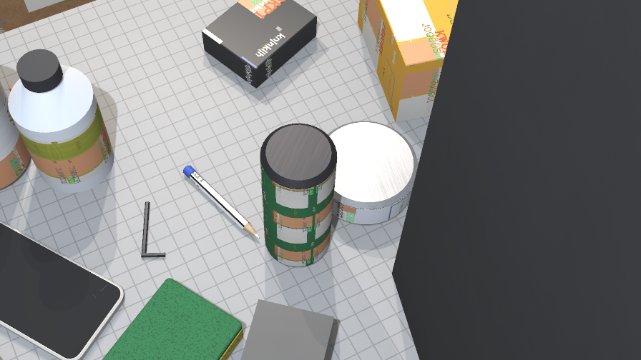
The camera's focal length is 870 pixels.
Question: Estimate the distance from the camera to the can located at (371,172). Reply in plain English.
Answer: The can located at (371,172) sits 70.0 cm from the camera.

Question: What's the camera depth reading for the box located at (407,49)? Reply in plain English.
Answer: The range from the camera to the box located at (407,49) is 70.5 cm.

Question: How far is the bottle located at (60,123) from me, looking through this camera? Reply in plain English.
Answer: Judging by eye, the bottle located at (60,123) is 64.3 cm from the camera.

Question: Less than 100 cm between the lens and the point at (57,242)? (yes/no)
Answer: Yes.

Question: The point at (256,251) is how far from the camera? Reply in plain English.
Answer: The point at (256,251) sits 70.0 cm from the camera.

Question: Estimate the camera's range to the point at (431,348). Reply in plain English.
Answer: In this image, the depth of the point at (431,348) is roughly 61.2 cm.

